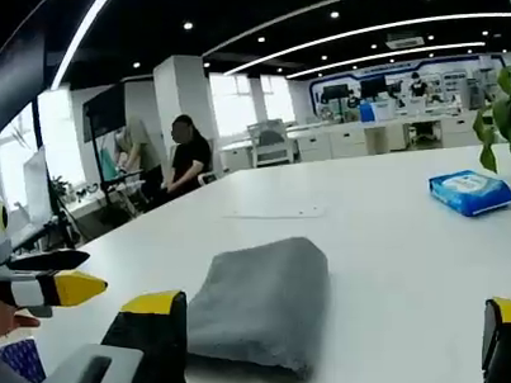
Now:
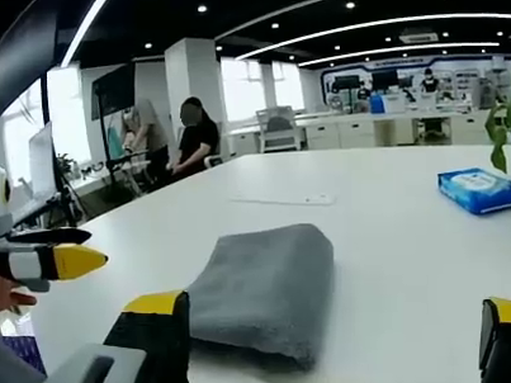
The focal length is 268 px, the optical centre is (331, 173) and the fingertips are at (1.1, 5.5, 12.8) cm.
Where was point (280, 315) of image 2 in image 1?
[276, 328]
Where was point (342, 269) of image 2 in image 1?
[338, 279]
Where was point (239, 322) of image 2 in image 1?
[235, 337]
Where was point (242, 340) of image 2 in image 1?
[239, 354]
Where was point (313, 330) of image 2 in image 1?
[310, 341]
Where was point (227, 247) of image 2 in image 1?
[222, 265]
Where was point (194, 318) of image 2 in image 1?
[192, 335]
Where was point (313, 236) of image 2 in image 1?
[307, 249]
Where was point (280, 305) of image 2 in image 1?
[276, 318]
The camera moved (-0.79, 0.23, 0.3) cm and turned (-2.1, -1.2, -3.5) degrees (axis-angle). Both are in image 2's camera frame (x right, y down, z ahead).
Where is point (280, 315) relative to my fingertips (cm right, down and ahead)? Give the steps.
In image 1: (276, 328)
Lens distortion: too large to triangulate
Depth ~ 20.4 cm
Right of the camera ~ -4.4 cm
Down from the camera ~ 12.1 cm
From the fingertips = (right, down, depth) - fingertips = (-4.4, 12.1, 20.4) - (1.1, 5.5, 12.8) = (-5.5, 6.6, 7.6) cm
Between the fingers? no
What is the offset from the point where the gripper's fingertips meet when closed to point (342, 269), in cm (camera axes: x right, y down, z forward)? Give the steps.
In image 1: (338, 279)
Lens distortion: small
Corrected for the turn = (338, 279) rotated by (2.1, 1.2, 3.5) degrees = (337, 268)
Disparity in x = 337 - 342 = -5 px, too small to triangulate
Depth ~ 31.8 cm
Right of the camera ~ 1.4 cm
Down from the camera ~ 11.9 cm
From the fingertips = (right, down, depth) - fingertips = (1.4, 11.9, 31.8) - (1.1, 5.5, 12.8) = (0.3, 6.4, 19.0) cm
Between the fingers? no
